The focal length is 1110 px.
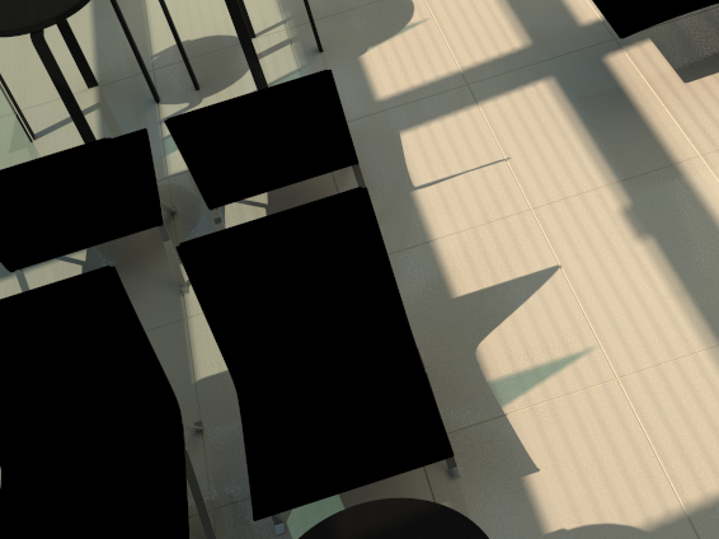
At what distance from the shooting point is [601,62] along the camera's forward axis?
5.82m

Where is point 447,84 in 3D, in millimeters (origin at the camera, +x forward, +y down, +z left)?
(6006, -970, -476)

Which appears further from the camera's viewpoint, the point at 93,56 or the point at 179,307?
the point at 93,56

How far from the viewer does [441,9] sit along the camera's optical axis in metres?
6.59

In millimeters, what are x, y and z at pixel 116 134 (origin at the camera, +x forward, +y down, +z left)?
(6416, -731, 1333)

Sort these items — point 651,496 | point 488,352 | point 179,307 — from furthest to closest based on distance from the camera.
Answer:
point 179,307 → point 488,352 → point 651,496

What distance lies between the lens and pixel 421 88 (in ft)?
19.8

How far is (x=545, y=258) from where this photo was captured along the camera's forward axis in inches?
190

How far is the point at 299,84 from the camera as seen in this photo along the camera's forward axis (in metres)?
4.69

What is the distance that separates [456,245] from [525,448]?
1.24 meters

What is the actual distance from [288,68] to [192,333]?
2085 millimetres

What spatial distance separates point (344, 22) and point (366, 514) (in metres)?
4.24

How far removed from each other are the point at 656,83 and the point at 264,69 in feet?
7.38

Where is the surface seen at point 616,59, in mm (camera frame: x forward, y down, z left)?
(5809, -1084, -1339)

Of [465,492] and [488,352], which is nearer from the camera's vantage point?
[465,492]

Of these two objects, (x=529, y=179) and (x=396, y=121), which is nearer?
(x=529, y=179)

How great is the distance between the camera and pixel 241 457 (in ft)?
14.4

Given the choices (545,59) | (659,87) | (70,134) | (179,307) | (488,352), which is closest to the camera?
(488,352)

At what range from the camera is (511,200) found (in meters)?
5.17

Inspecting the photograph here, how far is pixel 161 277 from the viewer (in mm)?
5366

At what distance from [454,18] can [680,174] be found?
1.99 m

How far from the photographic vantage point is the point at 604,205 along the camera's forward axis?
16.4 ft

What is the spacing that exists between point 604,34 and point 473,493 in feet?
9.94
